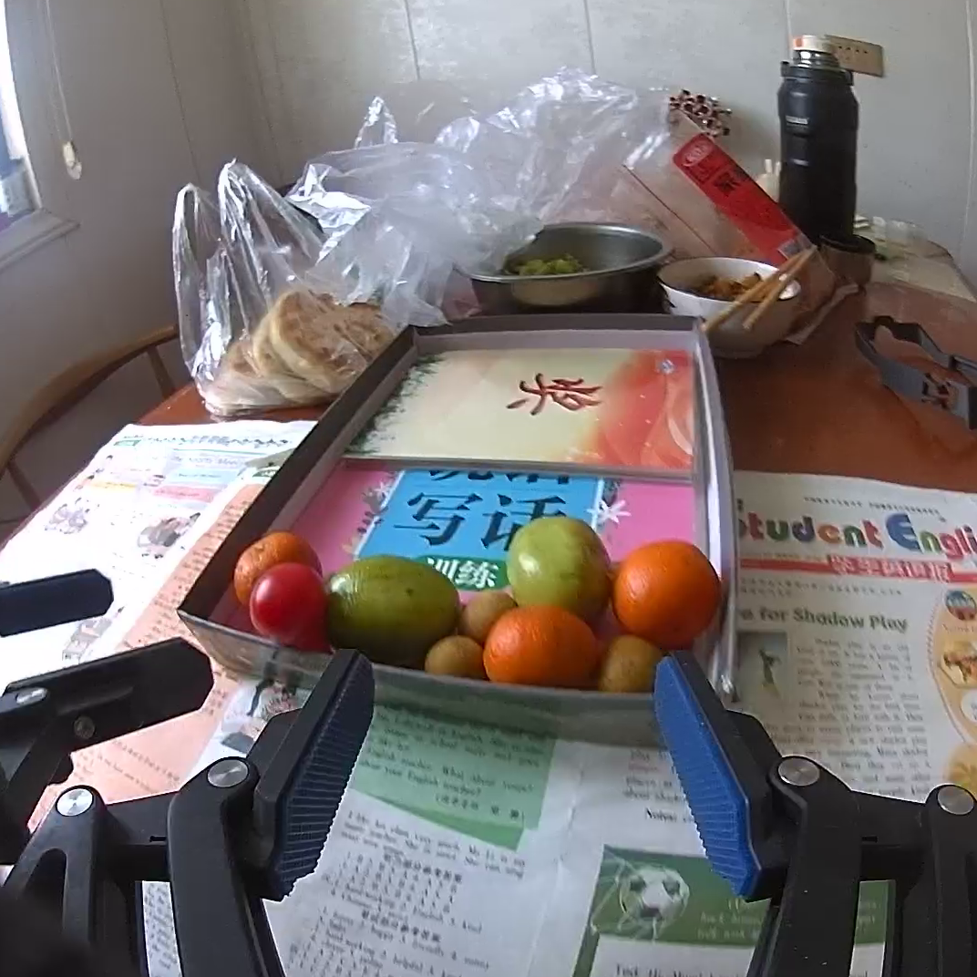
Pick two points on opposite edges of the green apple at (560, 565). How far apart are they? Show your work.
Physical span ≈ 4.1 cm
Edge pixels: (508, 552), (611, 578)
Apparent span = √((611 − 508)² + (578 − 552)²) = 106 px
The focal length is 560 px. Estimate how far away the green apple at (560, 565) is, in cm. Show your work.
Distance from the camera = focal length × physical span / apparent span = 560 × 4.1 / 106 = 21.7 cm
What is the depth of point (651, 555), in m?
0.20
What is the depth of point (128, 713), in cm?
9.7
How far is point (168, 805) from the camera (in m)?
0.07
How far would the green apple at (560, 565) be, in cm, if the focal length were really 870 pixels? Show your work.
Distance from the camera = focal length × physical span / apparent span = 870 × 4.1 / 106 = 33.7 cm
